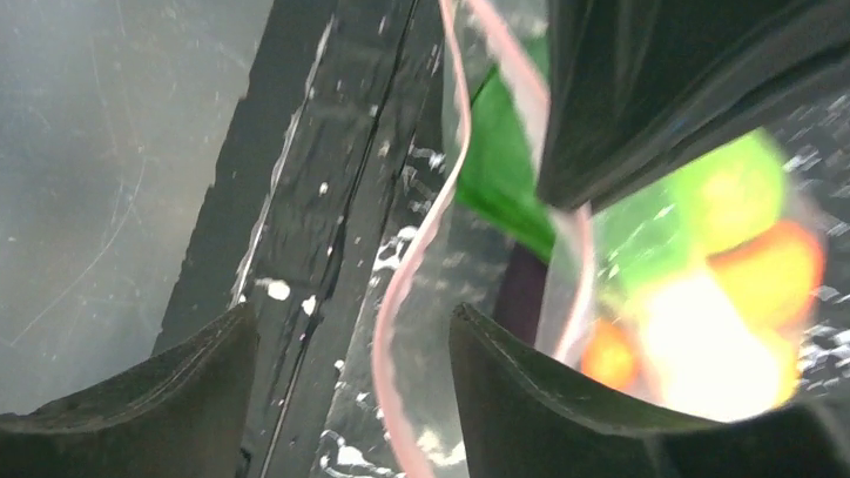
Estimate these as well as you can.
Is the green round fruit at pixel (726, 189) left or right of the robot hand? Right
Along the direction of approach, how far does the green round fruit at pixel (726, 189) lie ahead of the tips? Around 104 mm
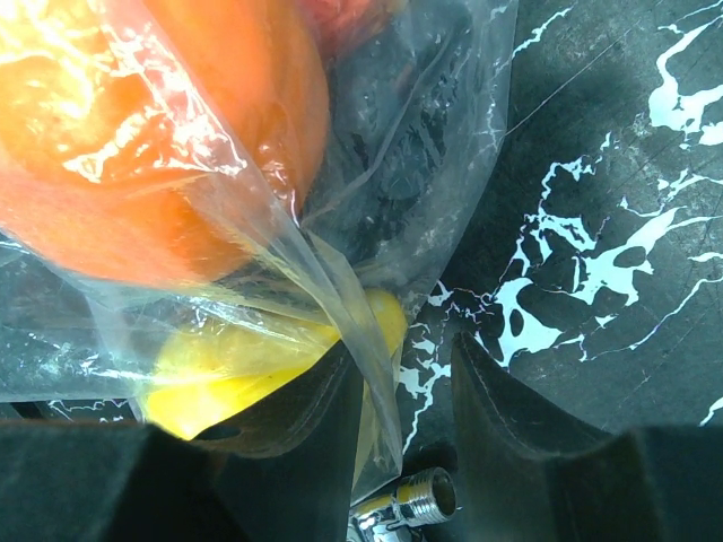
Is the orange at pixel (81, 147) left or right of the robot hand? Left
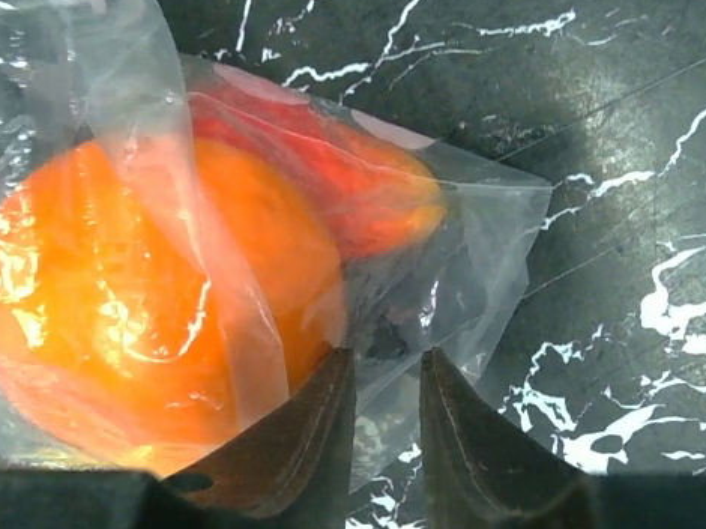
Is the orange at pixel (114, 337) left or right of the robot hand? Left
